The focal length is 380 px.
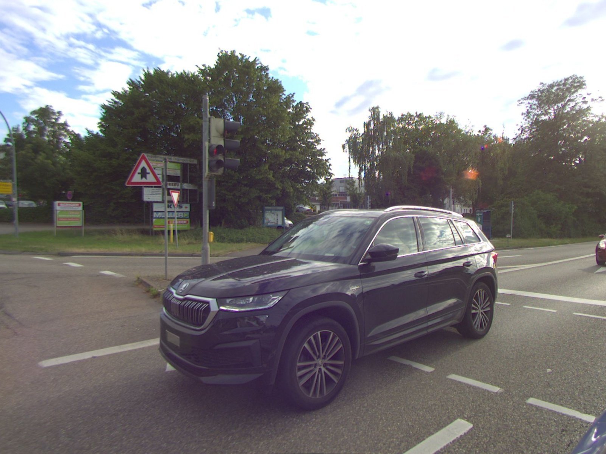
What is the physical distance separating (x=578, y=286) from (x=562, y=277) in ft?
4.67

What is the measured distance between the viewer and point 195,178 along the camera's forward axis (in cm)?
2684

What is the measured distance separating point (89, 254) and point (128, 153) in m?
11.0

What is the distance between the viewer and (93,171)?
23253 millimetres

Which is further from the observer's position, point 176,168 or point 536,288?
point 176,168

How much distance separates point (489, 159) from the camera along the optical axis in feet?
205

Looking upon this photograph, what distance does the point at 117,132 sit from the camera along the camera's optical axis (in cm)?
2439

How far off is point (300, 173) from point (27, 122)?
28.5 meters

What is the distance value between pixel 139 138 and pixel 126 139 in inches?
45.6

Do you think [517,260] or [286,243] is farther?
[517,260]

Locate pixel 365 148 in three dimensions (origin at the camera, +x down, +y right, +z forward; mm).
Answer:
(-8891, 7426, 43842)

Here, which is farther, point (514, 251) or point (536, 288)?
point (514, 251)

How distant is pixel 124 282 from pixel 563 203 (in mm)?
38996

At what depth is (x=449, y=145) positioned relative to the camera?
4993cm

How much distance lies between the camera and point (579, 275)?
989 centimetres

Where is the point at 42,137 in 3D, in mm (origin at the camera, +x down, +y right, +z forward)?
(-8004, -24106, 35651)

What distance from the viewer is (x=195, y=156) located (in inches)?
1049

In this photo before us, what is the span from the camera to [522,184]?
45.8 metres

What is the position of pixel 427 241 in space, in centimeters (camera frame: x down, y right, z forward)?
(16, 138, 414)

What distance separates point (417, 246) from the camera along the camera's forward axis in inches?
167

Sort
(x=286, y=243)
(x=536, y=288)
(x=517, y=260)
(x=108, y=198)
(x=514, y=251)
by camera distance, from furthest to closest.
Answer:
(x=108, y=198)
(x=514, y=251)
(x=517, y=260)
(x=536, y=288)
(x=286, y=243)

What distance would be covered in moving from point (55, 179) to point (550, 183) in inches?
2151

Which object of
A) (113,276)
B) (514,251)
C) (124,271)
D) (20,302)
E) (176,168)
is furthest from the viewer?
(514,251)
